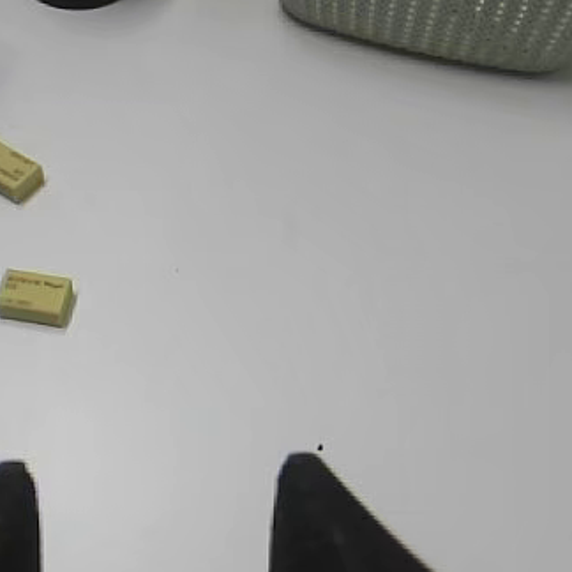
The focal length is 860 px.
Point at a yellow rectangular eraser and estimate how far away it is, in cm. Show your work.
Pixel: (36, 295)
Edges: (32, 322), (39, 272)
Size in the image = sqrt((39 - 32)**2 + (322 - 272)**2) = 50 px
Real size ~ 2.3 cm
Depth = focal length * real size / size in the image = 860 * 2.3 / 50 = 39.6 cm
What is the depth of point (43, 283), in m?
0.379
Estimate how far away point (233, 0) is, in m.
0.499
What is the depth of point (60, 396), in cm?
36.1
